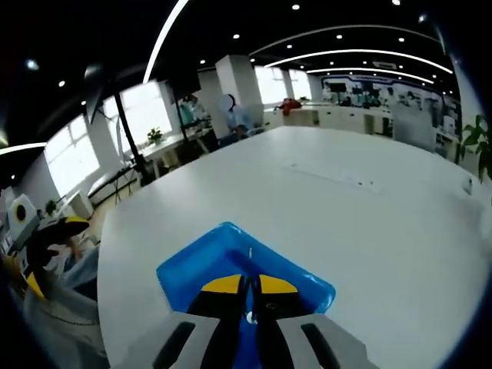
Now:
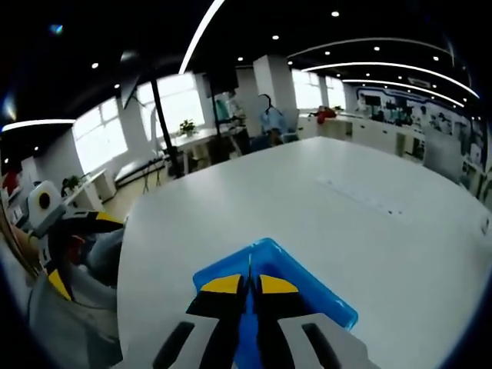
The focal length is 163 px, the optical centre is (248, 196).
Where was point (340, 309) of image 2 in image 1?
[314, 285]
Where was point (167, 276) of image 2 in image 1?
[140, 278]
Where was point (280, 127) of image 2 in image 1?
[245, 123]
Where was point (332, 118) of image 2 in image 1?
[297, 109]
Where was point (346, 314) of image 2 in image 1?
[322, 290]
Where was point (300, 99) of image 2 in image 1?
[265, 94]
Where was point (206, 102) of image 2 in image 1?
[171, 108]
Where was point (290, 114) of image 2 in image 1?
[255, 110]
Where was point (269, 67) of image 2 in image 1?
[231, 66]
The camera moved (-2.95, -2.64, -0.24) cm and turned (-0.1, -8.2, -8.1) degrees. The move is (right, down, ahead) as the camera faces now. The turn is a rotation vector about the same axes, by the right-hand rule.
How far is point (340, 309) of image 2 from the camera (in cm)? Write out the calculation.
In image 1: (314, 285)
Lens distortion: too large to triangulate
Depth by eye ≈ 11.8 cm
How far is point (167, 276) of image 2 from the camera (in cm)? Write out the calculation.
In image 1: (140, 278)
Lens distortion: too large to triangulate
Depth by eye ≈ 24.5 cm
